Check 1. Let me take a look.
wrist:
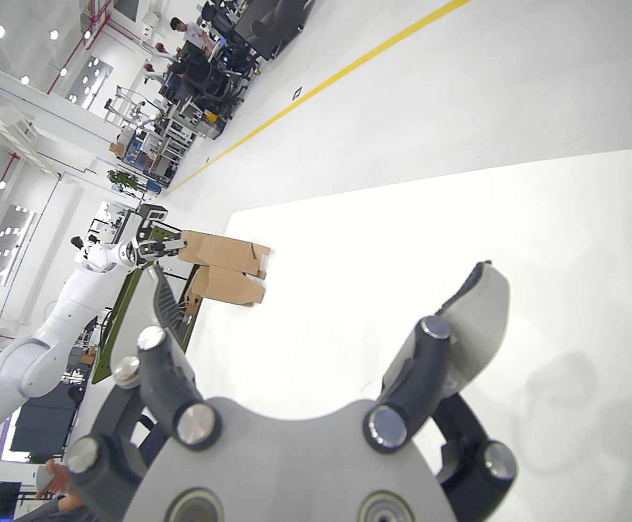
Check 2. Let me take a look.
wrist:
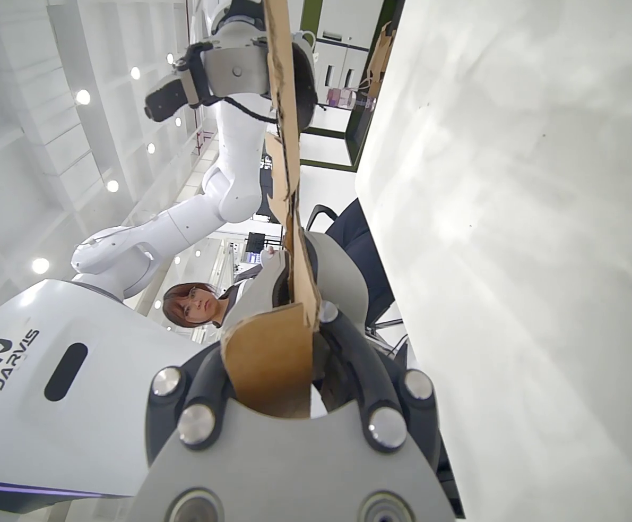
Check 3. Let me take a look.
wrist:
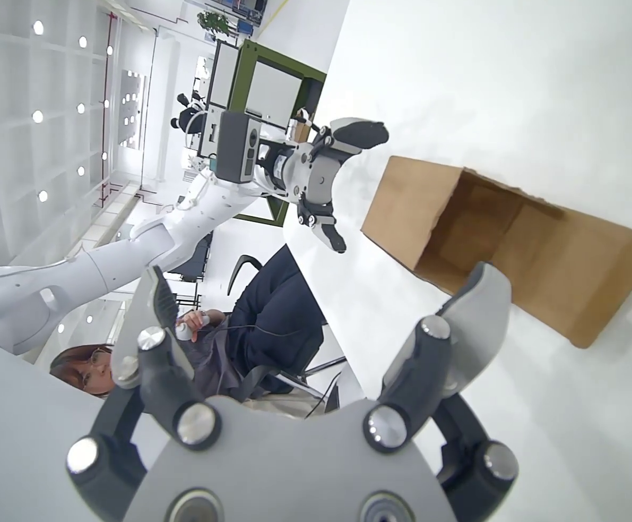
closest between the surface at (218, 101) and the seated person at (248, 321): the seated person at (248, 321)
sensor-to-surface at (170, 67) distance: 5.069 metres
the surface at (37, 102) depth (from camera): 3.519 metres
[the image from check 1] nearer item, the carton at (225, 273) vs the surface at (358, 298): the surface at (358, 298)
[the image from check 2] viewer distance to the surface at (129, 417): 0.293 metres
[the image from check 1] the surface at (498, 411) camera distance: 0.233 metres
